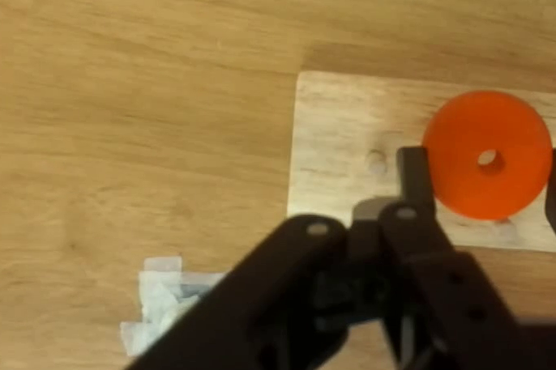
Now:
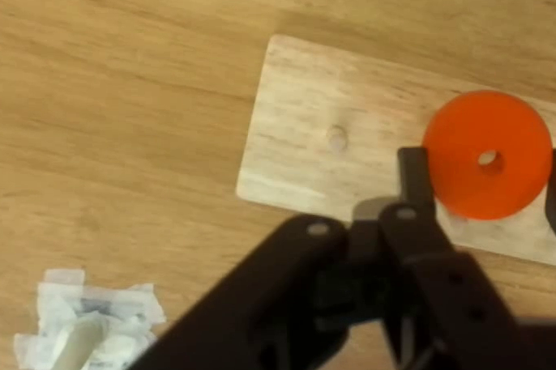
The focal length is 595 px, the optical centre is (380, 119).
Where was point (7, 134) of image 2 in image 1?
[100, 131]
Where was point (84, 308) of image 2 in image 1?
[184, 294]
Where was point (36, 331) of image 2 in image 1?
[140, 318]
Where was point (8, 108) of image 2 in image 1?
[99, 105]
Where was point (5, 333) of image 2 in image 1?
[112, 322]
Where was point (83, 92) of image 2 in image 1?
[169, 84]
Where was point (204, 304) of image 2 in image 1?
on the gripper
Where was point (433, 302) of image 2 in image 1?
on the gripper
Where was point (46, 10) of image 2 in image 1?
[128, 7]
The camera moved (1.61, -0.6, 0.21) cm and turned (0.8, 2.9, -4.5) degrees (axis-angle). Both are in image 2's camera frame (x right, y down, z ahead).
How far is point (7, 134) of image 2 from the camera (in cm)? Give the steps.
In image 1: (100, 131)
Lens distortion: small
Without the rotation = (100, 131) rotated by (-0.8, -2.9, 4.5) degrees = (62, 116)
Shift in x = 62 - 7 = 55 px
Pixels from centre = 62 - 380 = -318 px
Depth = (focal length * move right - pixels from centre * move ahead) / shift = (595 * 1.61 - (-318) * 0.21) / 55 = (957.95 - (-66.78)) / 55 = 1024.73 / 55 = 18.6 cm
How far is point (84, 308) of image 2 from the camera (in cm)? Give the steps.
In image 1: (184, 294)
Lens distortion: small
Without the rotation = (184, 294) rotated by (-0.8, -2.9, 4.5) degrees = (135, 289)
Shift in x = 135 - 84 = 51 px
Pixels from centre = 135 - 380 = -245 px
Depth = (focal length * move right - pixels from centre * move ahead) / shift = (595 * 1.61 - (-245) * 0.21) / 51 = (957.95 - (-51.45)) / 51 = 1009.4 / 51 = 19.8 cm
